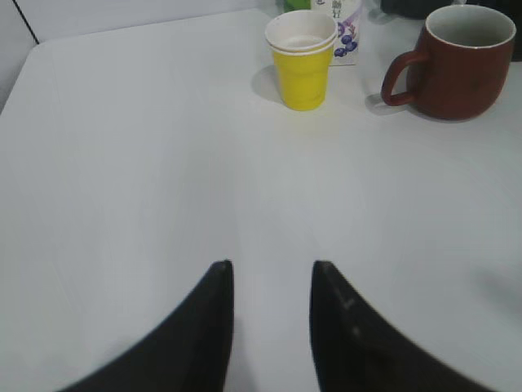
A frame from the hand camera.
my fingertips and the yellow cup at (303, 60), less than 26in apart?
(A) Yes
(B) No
A
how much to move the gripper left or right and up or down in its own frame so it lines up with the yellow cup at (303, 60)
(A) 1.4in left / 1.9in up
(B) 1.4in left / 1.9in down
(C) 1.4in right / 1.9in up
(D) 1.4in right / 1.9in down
C
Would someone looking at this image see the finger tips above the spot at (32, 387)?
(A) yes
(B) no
A
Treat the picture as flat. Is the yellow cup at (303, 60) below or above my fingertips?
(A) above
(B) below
A
